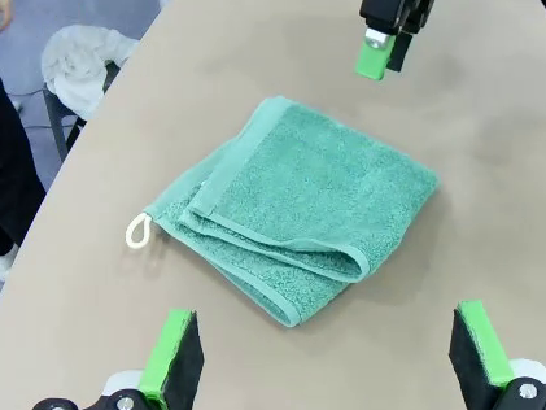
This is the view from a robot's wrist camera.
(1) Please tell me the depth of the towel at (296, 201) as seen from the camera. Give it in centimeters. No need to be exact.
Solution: 39
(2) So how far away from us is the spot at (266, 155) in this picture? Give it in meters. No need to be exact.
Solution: 0.41
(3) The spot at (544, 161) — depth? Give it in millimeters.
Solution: 421
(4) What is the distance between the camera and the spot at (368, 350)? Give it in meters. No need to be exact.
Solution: 0.32
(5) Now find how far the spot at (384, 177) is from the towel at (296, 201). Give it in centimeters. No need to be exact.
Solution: 8
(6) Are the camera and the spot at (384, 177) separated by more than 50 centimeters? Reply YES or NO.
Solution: NO
